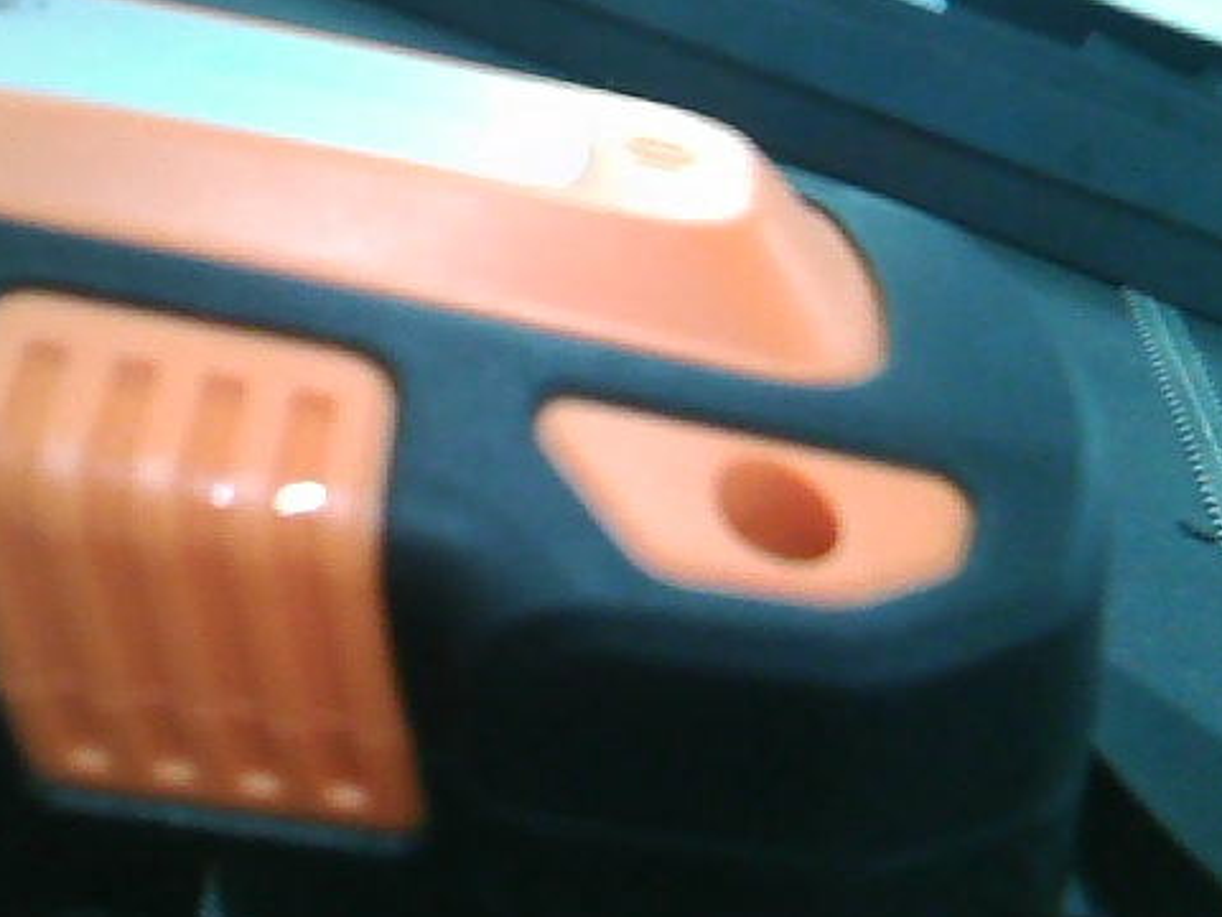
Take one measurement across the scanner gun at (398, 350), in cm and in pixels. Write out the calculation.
Physical size ≈ 6.0 cm
Endpoints: (342, 859), (431, 59)
Size in the image = √((431 − 342)² + (859 − 59)²) = 805 px
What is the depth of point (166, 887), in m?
0.079
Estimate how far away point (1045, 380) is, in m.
0.073
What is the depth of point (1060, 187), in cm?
63.2
